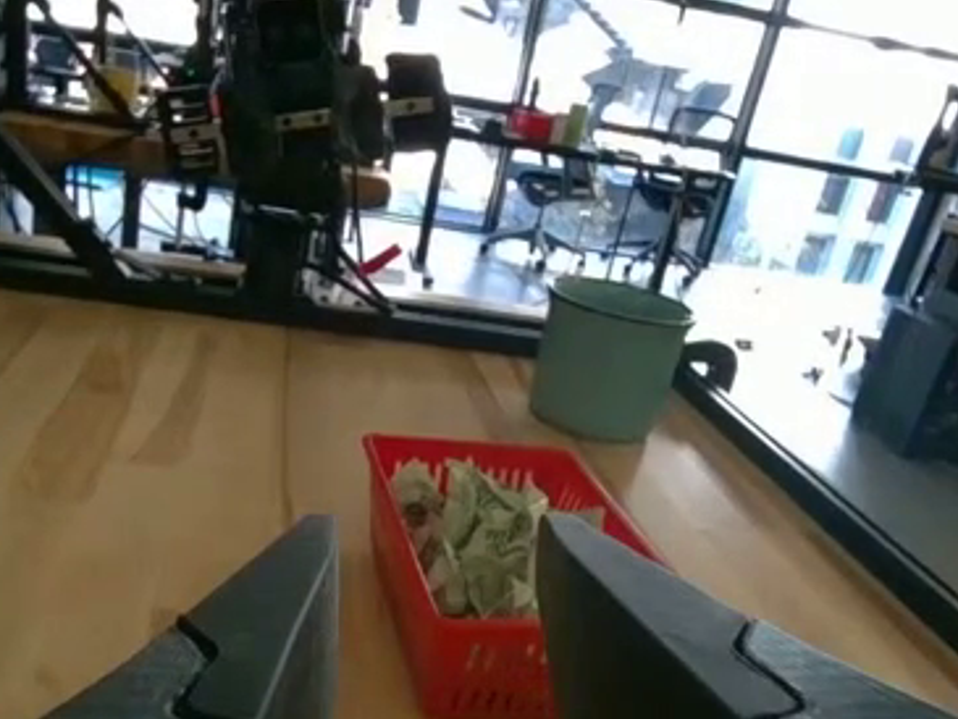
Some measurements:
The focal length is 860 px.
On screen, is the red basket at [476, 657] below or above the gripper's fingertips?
Below.
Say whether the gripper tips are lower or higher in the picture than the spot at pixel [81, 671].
Higher.
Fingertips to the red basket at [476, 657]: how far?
~21.2 centimetres.
